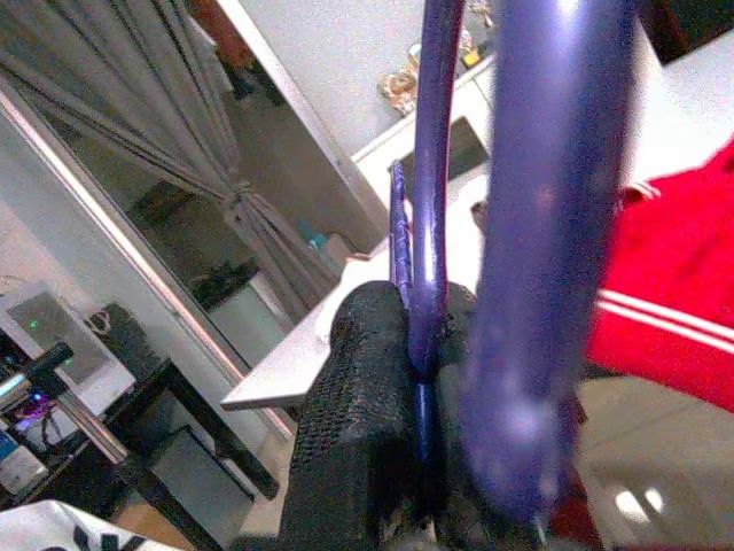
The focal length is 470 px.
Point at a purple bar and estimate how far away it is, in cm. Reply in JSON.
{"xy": [551, 230], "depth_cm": 4.9}
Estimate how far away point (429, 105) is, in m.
0.073
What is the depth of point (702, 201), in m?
0.258
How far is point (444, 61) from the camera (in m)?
0.070
